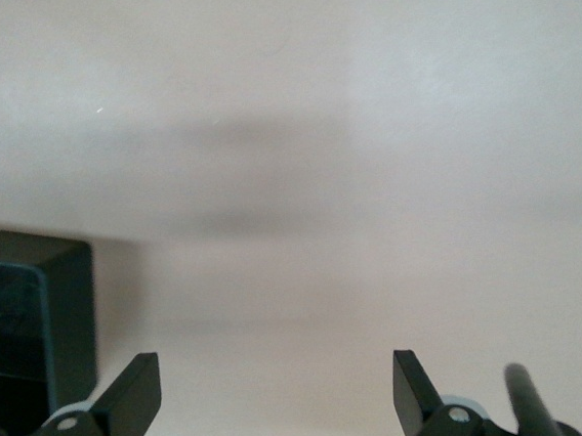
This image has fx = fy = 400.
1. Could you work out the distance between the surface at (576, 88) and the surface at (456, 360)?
Approximately 34.1cm.
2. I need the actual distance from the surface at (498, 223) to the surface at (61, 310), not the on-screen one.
About 49.8cm apart.
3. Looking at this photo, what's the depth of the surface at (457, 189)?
About 43.8cm.
